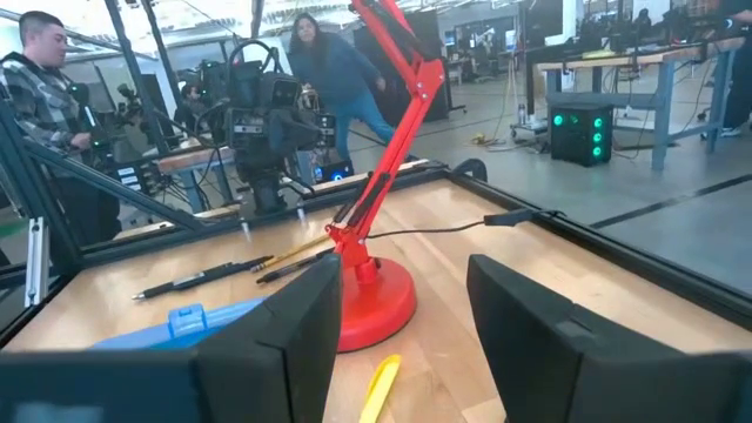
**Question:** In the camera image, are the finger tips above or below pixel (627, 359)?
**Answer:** Above

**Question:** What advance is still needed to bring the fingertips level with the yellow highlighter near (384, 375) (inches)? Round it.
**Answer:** 6 in

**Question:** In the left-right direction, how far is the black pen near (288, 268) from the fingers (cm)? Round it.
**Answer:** Left 13 cm

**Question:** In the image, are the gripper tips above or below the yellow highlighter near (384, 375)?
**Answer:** Above

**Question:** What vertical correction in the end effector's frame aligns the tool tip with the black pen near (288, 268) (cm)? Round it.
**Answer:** Down 20 cm

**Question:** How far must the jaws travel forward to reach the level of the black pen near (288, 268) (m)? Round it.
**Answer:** 0.38 m

